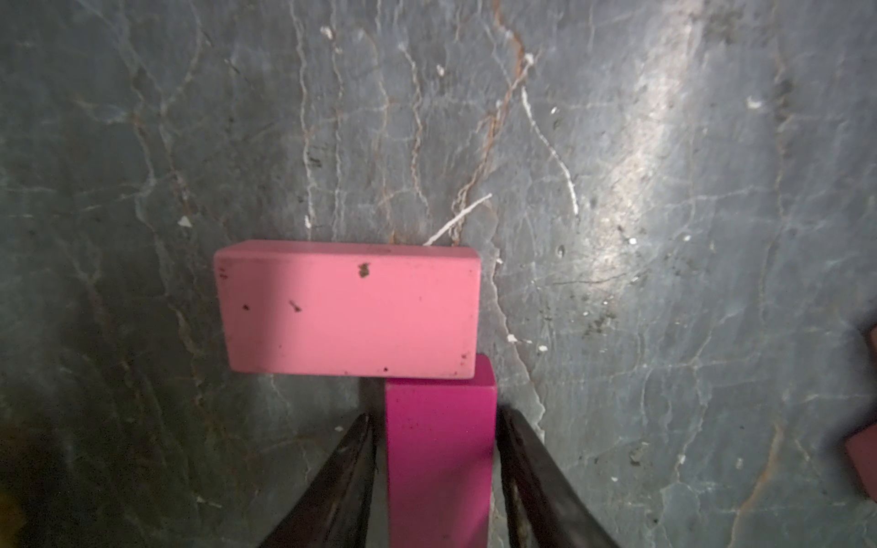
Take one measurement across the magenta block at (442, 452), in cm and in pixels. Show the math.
True size ≈ 2.8 cm
Edges: (387, 454), (493, 451)
Size in pixels = √((493 - 387)² + (454 - 451)²) = 106 px
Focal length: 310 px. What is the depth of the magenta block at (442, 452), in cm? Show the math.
Distance from the camera = focal length × true size / size in pixels = 310 × 2.8 / 106 = 8.2 cm
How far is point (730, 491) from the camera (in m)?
0.102
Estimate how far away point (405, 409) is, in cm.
7.7
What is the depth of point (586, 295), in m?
0.086
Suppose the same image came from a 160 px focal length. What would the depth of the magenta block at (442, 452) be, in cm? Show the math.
Distance from the camera = focal length × true size / size in pixels = 160 × 2.8 / 106 = 4.2 cm
